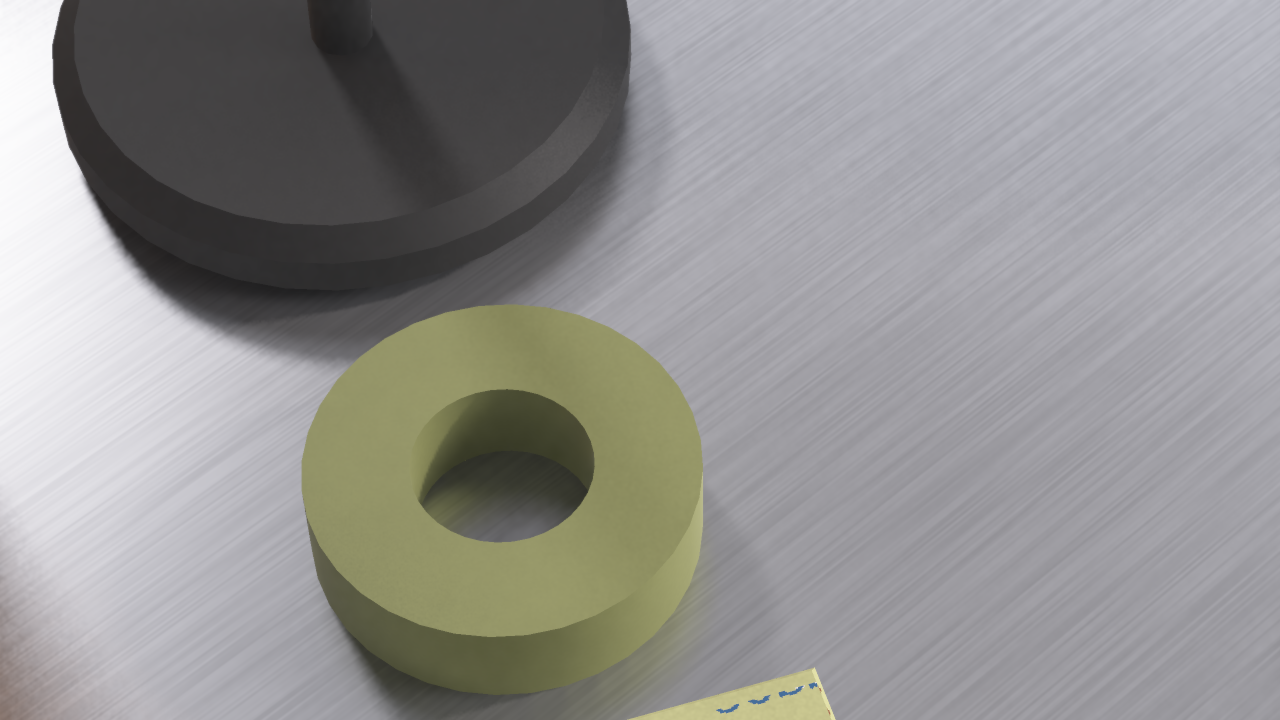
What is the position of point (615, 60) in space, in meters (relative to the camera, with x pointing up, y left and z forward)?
(0.057, 0.005, 0.614)

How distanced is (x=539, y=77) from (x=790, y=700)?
0.154m

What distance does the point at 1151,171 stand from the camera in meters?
0.616

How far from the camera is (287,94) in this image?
60.6 centimetres

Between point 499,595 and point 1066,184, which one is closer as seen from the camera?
point 499,595

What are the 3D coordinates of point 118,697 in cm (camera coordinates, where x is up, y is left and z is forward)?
(-5.8, 8.9, 55.0)

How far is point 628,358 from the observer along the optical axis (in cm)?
56.8

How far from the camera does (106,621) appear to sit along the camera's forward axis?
22.01 inches

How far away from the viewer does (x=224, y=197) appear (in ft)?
1.941

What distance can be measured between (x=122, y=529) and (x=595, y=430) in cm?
8.7

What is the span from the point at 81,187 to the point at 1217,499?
22.2cm

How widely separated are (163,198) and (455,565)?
10.0 centimetres

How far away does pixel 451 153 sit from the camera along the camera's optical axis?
23.51 inches

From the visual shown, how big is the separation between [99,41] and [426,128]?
0.221 feet

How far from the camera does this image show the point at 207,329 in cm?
59.6

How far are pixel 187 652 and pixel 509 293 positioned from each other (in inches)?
3.71

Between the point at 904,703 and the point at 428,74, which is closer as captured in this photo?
the point at 904,703

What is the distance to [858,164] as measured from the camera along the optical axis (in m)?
0.618

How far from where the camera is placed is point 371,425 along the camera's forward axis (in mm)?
560

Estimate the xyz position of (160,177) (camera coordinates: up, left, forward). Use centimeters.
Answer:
(3.4, 8.9, 59.5)

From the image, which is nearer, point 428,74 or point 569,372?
point 569,372
